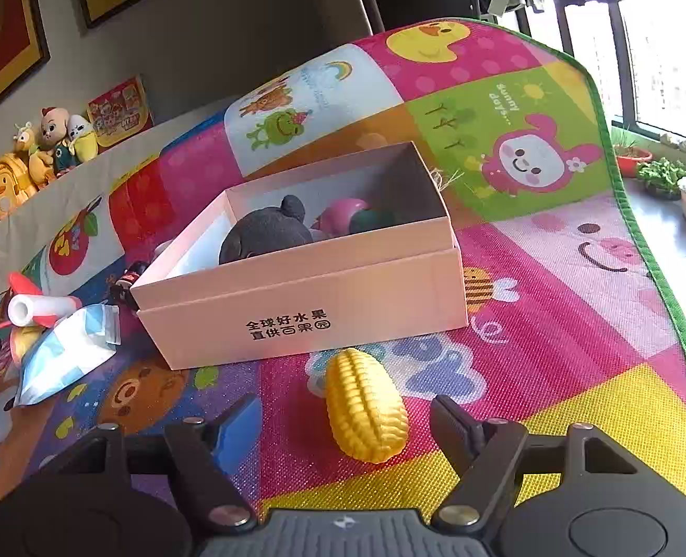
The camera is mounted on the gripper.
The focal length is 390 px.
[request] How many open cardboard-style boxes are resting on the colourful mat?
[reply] There is one open box resting on the mat.
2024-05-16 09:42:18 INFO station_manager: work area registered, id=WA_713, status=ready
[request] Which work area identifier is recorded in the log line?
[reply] WA_713
[request] Depth to point (200, 96), please. Tell me briefly.
[reply] Maybe 113.2 centimetres.
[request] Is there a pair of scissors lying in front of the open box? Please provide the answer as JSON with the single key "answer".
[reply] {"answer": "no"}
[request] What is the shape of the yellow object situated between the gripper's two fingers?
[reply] It is an elongated oval with a ridged surface.
[request] What distance separates the yellow toy corn @ (365, 411) from the camera? Tell me briefly.
[reply] Around 15.0 centimetres.
[request] Estimate how far from the lens point (259, 25) is. Answer in a sentence.
[reply] I'd estimate 104.9 centimetres.
